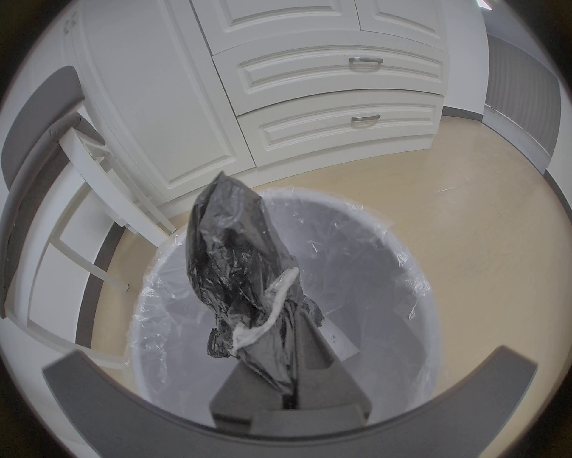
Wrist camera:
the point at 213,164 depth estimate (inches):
19
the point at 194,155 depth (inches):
17
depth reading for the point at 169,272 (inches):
5
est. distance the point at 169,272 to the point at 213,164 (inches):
18
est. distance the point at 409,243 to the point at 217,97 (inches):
25
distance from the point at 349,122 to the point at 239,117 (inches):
14
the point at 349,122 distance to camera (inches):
17
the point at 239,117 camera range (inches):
15
